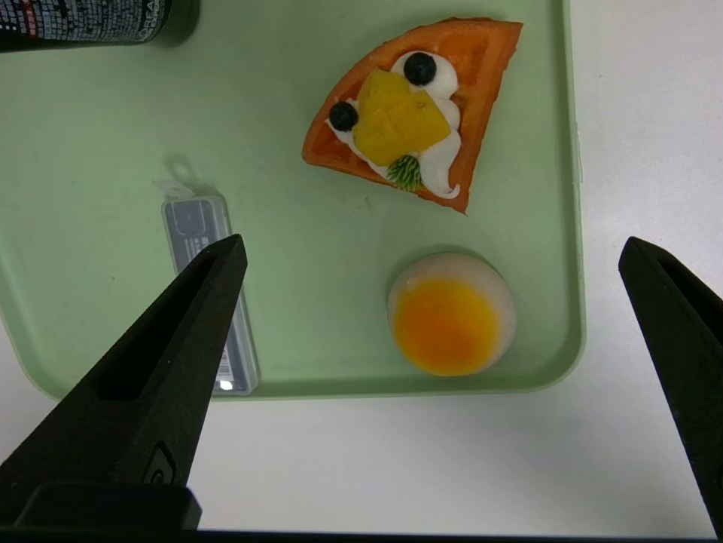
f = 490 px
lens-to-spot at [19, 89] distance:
30.8 cm
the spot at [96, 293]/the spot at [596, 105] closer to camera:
the spot at [596, 105]
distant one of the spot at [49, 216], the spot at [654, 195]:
the spot at [49, 216]
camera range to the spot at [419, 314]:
25.0 cm
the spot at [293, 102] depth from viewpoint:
26.7 cm
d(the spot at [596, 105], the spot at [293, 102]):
15.5 cm
